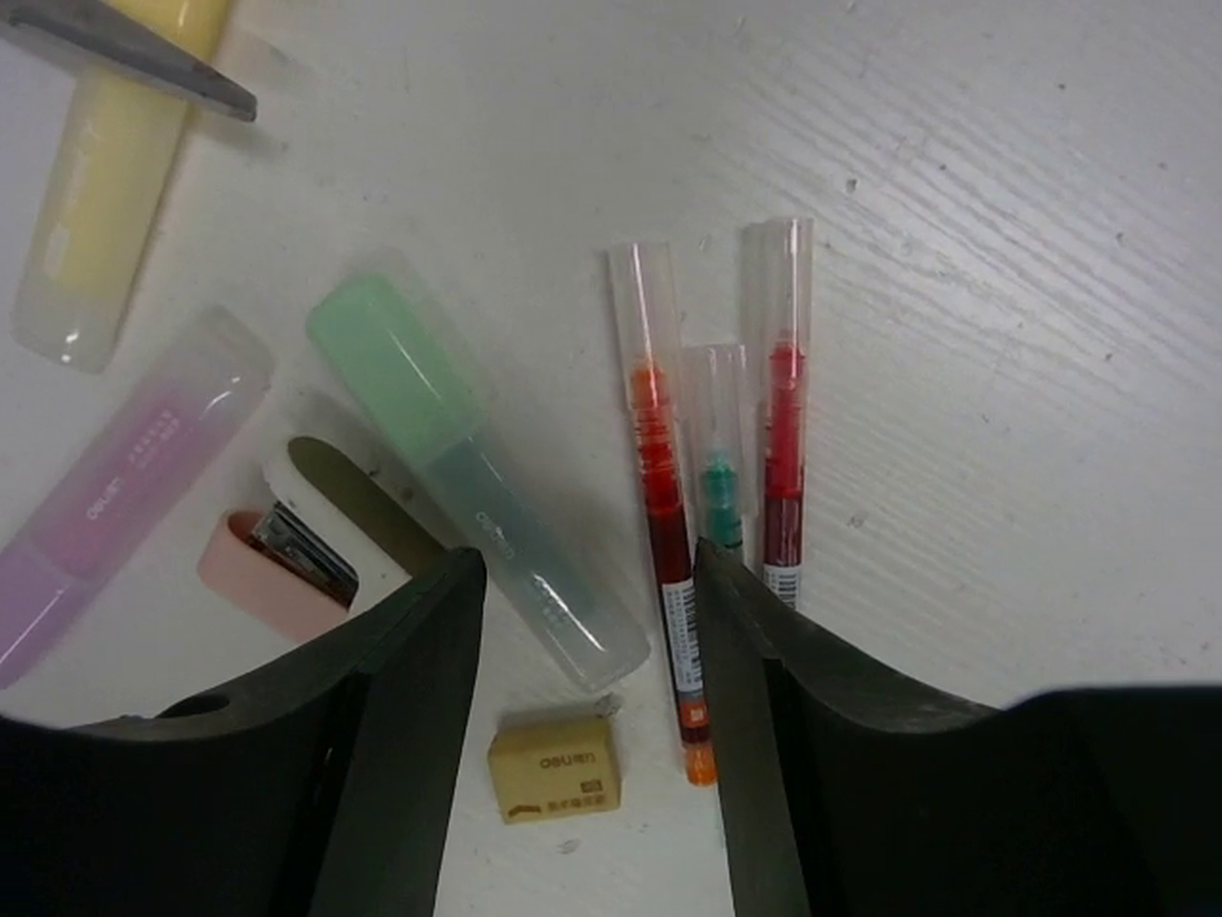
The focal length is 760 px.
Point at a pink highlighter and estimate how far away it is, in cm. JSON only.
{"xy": [188, 405], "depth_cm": 19.5}
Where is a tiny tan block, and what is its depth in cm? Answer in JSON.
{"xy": [554, 768], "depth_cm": 19.9}
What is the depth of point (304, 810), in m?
0.06
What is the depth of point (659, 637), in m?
0.20
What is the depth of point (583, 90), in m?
0.18
